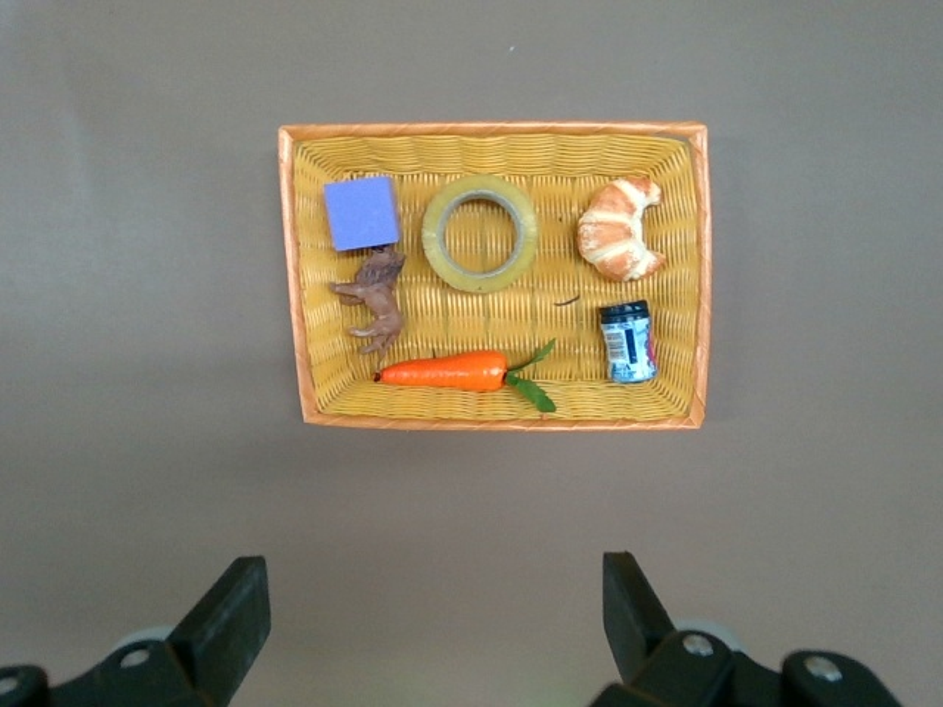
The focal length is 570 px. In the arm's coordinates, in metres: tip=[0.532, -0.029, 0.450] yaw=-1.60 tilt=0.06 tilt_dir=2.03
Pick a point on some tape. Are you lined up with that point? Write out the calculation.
Tape: pixel (489, 187)
Where the gripper would land: (480, 355)
Offset right in the picture ≈ 0.011 m
Offset up in the picture ≈ 0.165 m
Picture right, in the arm's axes = (cos(yaw), sin(yaw)) = (cos(-1.60), sin(-1.60)) = (-0.029, -1.000)
Picture up, in the arm's axes = (-sin(yaw), cos(yaw)) = (1.000, -0.029)
Move = offset right × picture right + offset up × picture up = 0.011 × (-0.029, -1.000) + 0.165 × (1.000, -0.029) = (0.165, -0.016) m
Target = tip + move = (0.532, -0.029) + (0.165, -0.016) = (0.697, -0.045) m
Length of the move = √(0.165² + (-0.016)²) = 0.166 m
Lined up (within 0.02 m)? 0.166 ≥ 0.02, so no
